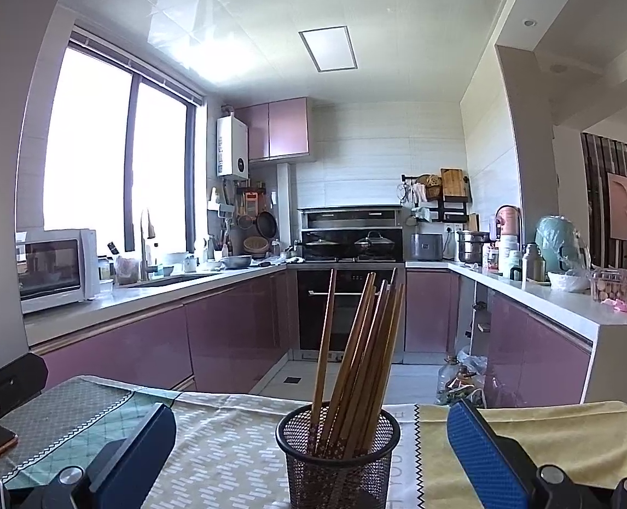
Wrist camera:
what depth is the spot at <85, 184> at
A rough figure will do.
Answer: 1.5 m
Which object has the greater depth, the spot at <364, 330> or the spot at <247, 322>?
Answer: the spot at <247, 322>
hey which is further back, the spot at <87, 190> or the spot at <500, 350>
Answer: the spot at <87, 190>
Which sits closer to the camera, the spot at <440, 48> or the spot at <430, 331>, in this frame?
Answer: the spot at <440, 48>
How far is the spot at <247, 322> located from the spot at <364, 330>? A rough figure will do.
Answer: 1.7 m
